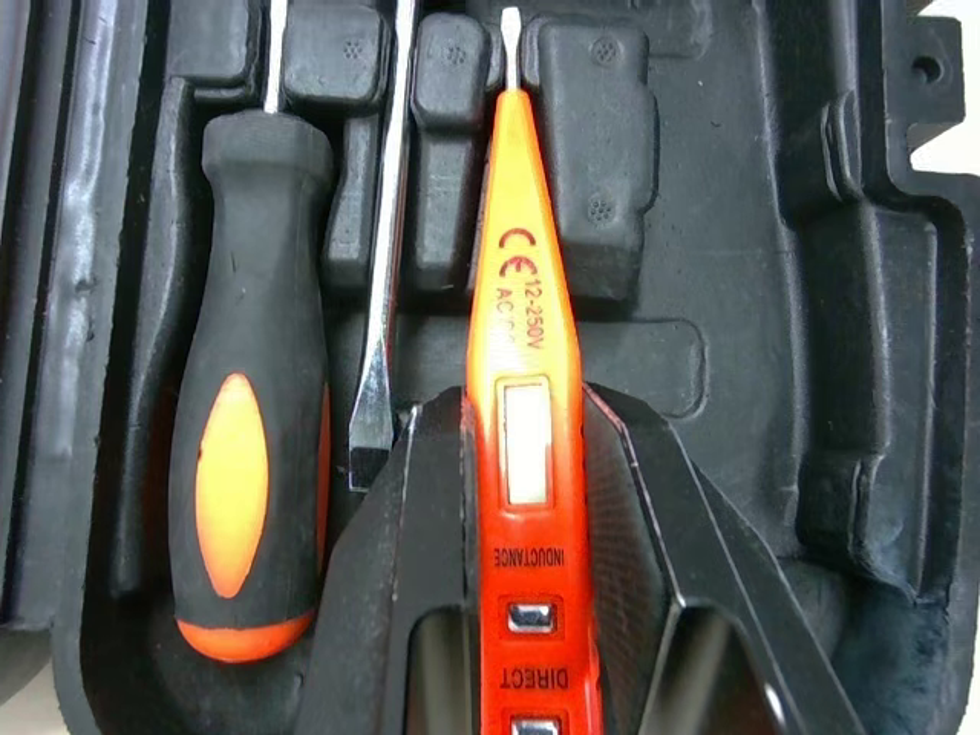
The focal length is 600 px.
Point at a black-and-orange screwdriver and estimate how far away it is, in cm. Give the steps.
Location: (247, 444)
Opposite edges: (243, 661), (261, 110)
Span in pixels = sqrt((261 - 243)**2 + (661 - 110)**2) = 551 px
Physical span ~ 8.4 cm
Distance = focal length * physical span / span in pixels = 600 * 8.4 / 551 = 9.1 cm
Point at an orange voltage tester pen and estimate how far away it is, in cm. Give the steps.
Location: (524, 307)
Opposite edges: (465, 375), (580, 370)
Span in pixels = sqrt((580 - 465)**2 + (375 - 370)**2) = 115 px
Physical span ~ 1.7 cm
Distance = focal length * physical span / span in pixels = 600 * 1.7 / 115 = 8.9 cm
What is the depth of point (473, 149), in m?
0.10
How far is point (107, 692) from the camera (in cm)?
8.6
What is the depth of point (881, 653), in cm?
9.8
